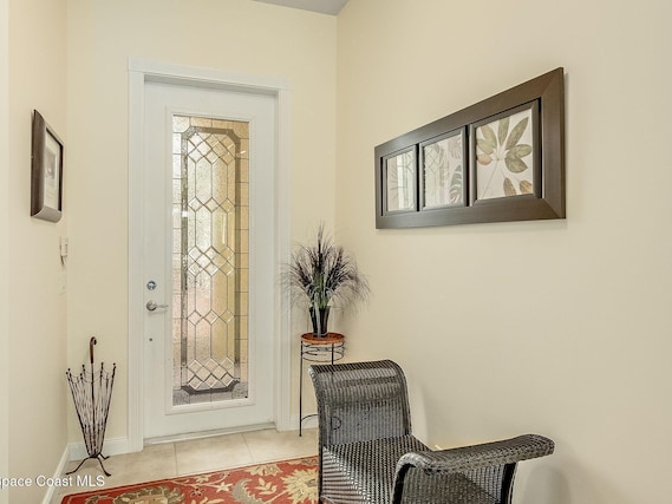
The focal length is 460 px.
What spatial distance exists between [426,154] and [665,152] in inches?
42.8

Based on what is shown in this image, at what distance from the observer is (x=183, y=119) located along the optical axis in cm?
295

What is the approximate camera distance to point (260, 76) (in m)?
3.04

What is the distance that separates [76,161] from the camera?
2638mm

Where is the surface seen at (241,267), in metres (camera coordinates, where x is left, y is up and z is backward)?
(0.64, -0.10, -3.10)

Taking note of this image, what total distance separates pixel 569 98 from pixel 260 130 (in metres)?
2.12

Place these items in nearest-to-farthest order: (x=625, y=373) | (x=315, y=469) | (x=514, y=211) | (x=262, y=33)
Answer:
(x=625, y=373), (x=514, y=211), (x=315, y=469), (x=262, y=33)

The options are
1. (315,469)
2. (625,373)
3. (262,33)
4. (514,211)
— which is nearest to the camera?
(625,373)

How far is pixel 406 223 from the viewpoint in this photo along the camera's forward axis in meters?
2.31

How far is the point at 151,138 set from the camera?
2.86m

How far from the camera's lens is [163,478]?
244cm

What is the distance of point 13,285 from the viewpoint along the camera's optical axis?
1.66m

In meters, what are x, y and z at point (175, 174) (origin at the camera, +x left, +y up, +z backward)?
(1.03, 0.50, -2.93)

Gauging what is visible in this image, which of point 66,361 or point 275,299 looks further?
point 275,299

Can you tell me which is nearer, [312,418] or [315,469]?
[315,469]

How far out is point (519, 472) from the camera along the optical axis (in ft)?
5.41

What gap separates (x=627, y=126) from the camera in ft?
4.15

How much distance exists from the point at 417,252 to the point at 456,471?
115cm

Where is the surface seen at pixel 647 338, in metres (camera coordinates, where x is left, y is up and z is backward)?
(-0.80, -0.22, -1.22)

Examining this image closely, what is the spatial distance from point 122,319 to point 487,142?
7.37ft

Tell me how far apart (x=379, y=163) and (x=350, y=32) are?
1.06m

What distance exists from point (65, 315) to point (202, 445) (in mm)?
1131

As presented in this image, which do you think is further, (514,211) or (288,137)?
(288,137)
